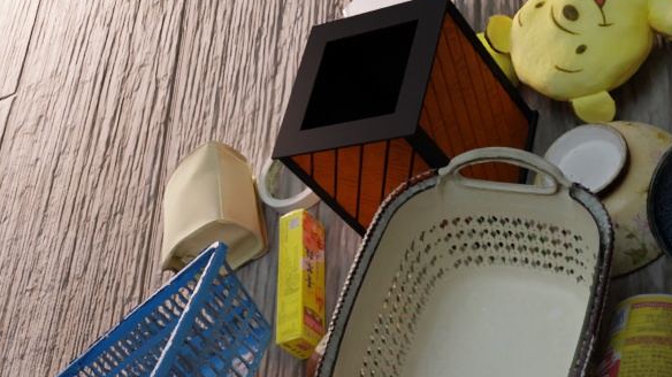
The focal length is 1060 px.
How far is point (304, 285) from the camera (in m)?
0.990
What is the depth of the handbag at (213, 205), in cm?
111.2
